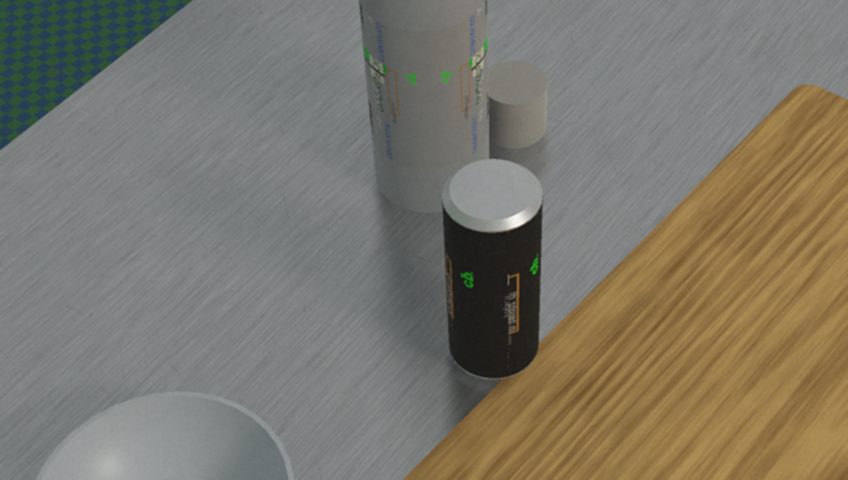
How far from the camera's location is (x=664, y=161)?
0.954 m

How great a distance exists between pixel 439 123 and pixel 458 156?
0.034m

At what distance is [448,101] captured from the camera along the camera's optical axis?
34.00 inches

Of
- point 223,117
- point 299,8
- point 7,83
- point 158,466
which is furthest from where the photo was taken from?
point 7,83

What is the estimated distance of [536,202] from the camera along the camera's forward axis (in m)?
0.749

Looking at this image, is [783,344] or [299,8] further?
[299,8]

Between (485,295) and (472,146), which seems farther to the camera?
(472,146)

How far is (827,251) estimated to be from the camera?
0.893m

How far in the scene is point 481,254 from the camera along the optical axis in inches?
29.68

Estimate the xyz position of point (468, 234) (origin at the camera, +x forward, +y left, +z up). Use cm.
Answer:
(74.6, -2.3, 0.3)

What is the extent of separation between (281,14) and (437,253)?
0.889 feet

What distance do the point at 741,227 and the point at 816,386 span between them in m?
0.128

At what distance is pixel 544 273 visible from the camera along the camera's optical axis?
0.892 m

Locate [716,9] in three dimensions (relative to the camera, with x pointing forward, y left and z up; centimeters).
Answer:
(105.9, -21.5, 17.0)

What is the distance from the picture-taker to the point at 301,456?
2.649 feet

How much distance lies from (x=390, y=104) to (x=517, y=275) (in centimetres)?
16.0

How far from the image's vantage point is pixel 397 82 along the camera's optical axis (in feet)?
2.803

